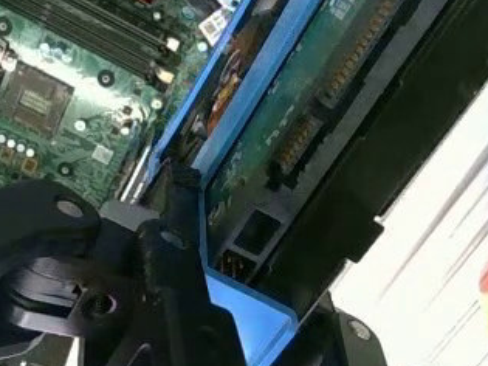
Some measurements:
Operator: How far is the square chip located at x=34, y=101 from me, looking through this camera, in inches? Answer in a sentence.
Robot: By my estimate, the square chip located at x=34, y=101 is 17 in from the camera.
